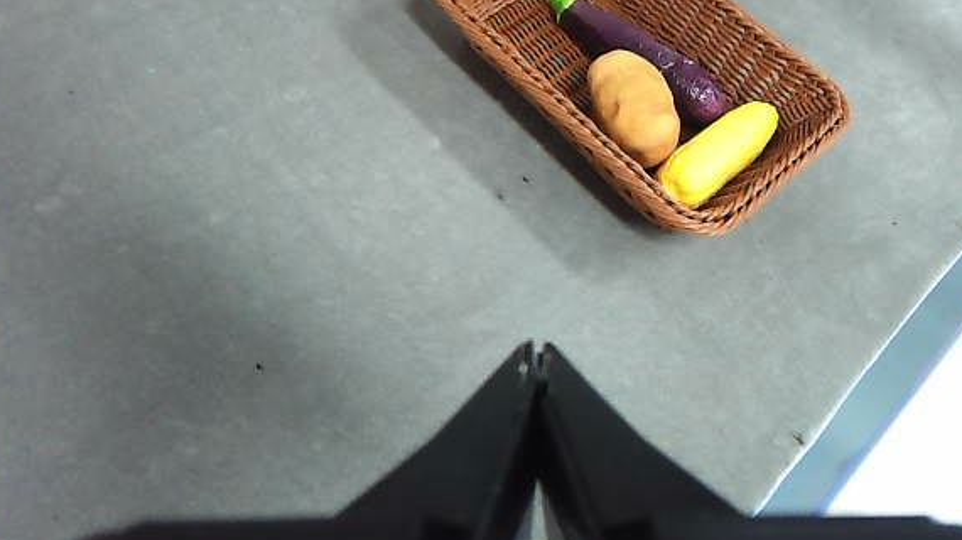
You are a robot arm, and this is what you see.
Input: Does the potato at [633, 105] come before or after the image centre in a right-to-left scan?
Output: before
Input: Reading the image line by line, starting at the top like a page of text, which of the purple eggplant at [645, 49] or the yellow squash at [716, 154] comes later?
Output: the yellow squash
